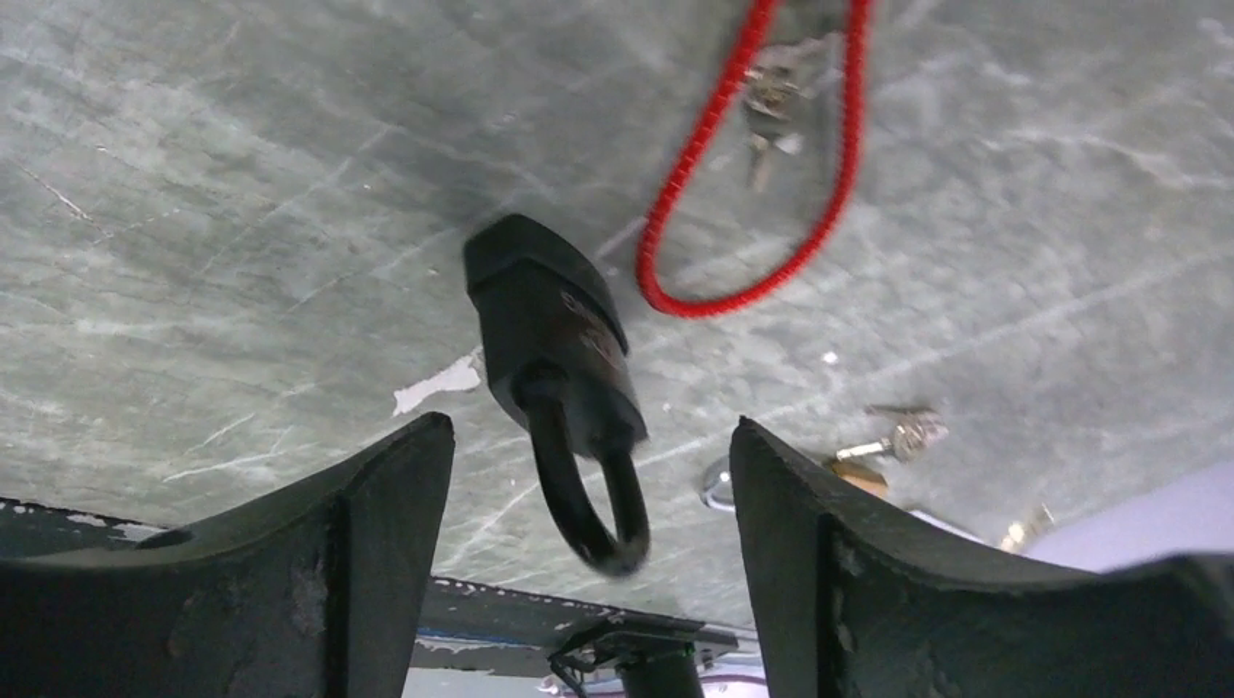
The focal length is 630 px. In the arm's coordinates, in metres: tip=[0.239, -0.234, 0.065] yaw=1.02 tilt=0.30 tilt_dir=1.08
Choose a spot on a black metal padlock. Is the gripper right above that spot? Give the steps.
Black metal padlock: pixel (537, 290)
Going straight down, the gripper lands at: (589, 426)
Gap right in the image ≈ -0.005 m
Gap up in the image ≈ 0.020 m
Image right, in the arm's axes = (cos(yaw), sin(yaw)) = (cos(1.02), sin(1.02)) = (0.523, 0.852)
Image up, in the arm's axes = (-sin(yaw), cos(yaw)) = (-0.852, 0.523)
Move = gap right × image right + gap up × image up = -0.005 × (0.523, 0.852) + 0.020 × (-0.852, 0.523) = (-0.020, 0.006) m
New position = tip + move = (0.239, -0.234) + (-0.020, 0.006) = (0.219, -0.228) m
Distance to move = √((-0.020)² + 0.006²) = 0.021 m
Lined up (within 0.02 m)? 0.021 ≥ 0.02, so no
